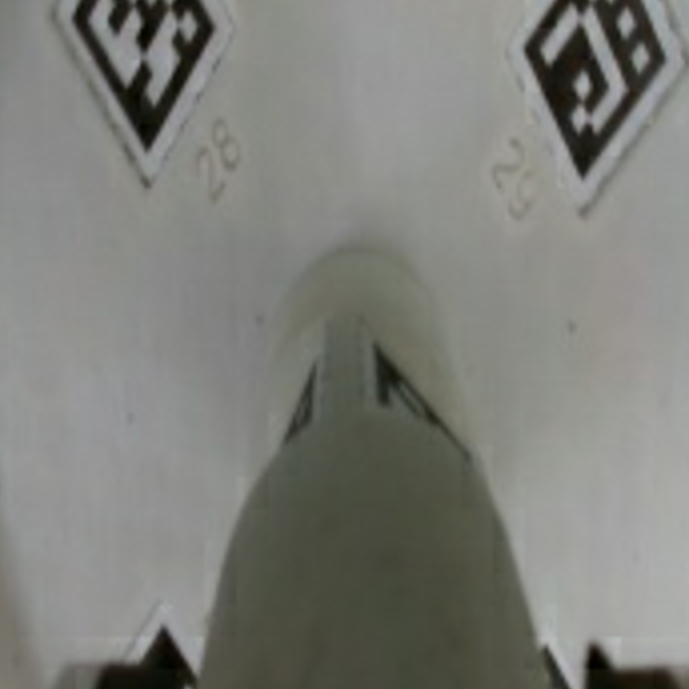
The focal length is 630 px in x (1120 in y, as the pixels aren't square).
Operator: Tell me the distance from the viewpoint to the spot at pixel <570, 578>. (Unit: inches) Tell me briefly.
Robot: Roughly 5.6 inches.
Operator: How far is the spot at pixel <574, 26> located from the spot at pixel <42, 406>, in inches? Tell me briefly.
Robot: Just about 4.6 inches.
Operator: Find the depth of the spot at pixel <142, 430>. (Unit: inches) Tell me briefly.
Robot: Roughly 5.4 inches.
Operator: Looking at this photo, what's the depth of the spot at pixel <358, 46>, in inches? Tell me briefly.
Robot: Maybe 4.9 inches.
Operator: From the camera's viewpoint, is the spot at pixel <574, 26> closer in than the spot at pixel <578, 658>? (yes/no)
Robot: Yes.
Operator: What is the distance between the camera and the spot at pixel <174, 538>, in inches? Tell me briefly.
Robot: Estimated at 5.6 inches.
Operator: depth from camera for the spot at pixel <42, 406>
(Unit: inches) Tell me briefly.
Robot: 5.4 inches from the camera.
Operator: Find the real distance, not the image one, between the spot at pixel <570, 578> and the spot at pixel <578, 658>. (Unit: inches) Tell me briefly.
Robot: Approximately 0.5 inches.
